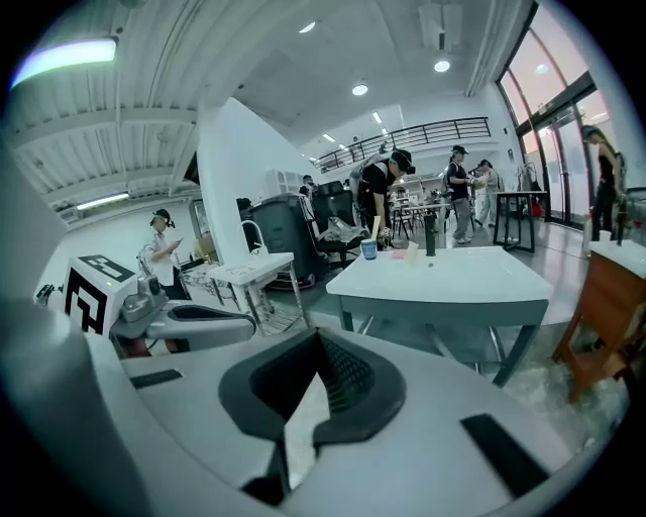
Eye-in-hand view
What distance separates pixel (x=209, y=221) from the camera? Use meters. A rough figure will do.
2.0 meters.
What's farther from the viewpoint: pixel (x=262, y=213) or pixel (x=438, y=148)?
Pixel (x=438, y=148).
Where along the depth axis is pixel (x=217, y=270), counting from the camera? Use meters. A rough figure will do.
1.2 meters.
What depth does the camera see pixel (x=364, y=253) at? Use meters. A rough figure will do.
0.7 meters.
I'm trying to figure out if pixel (x=230, y=253) or pixel (x=413, y=183) is closer to the camera. Which?
Pixel (x=230, y=253).
